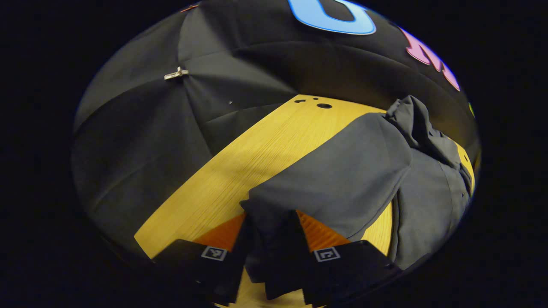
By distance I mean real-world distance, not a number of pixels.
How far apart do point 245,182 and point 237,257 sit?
0.123m

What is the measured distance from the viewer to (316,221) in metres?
0.107

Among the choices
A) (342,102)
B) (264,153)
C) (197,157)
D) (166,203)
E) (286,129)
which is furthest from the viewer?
(197,157)

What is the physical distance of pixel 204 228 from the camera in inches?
4.81

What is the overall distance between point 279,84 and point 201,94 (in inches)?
12.58

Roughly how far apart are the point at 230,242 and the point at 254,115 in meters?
0.563

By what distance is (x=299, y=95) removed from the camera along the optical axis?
52.1cm

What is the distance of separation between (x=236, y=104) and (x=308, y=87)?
307 mm

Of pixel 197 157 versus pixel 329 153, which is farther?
pixel 197 157

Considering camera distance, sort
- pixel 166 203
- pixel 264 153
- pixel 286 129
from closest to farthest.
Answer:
1. pixel 166 203
2. pixel 264 153
3. pixel 286 129

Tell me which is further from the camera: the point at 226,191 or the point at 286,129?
the point at 286,129

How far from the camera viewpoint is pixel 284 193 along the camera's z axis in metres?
0.155

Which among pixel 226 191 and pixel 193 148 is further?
pixel 193 148

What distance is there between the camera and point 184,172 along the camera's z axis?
0.499 meters

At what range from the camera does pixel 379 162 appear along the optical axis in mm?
176

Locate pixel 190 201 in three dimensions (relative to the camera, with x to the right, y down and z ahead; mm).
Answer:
(-114, 68, 154)

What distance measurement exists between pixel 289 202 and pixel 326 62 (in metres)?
0.504

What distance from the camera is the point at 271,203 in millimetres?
145

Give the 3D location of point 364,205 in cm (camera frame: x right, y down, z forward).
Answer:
(10.7, 6.4, 12.7)

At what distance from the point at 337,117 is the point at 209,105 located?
0.466 metres

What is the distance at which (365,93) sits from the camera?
381mm

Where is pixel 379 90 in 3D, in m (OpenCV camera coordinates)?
(0.389, -0.280, 0.330)

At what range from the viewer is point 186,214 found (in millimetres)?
137
